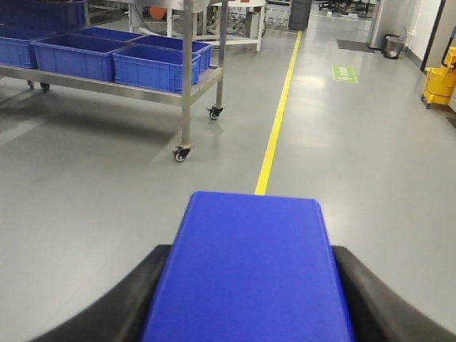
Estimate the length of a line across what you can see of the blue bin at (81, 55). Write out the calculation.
True size ≈ 44.3 cm
Endpoints: (35, 48), (112, 61)
Apparent size = √((112 - 35)² + (61 - 48)²) = 78 px
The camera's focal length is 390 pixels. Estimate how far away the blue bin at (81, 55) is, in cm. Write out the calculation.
Distance from the camera = focal length · true size / apparent size = 390 · 44.3 / 78 = 221.5 cm
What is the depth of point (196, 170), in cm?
218.1
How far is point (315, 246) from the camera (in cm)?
12.3
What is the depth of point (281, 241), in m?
0.13
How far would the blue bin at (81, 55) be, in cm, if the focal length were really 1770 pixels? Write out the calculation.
Distance from the camera = focal length · true size / apparent size = 1770 · 44.3 / 78 = 1005.3 cm
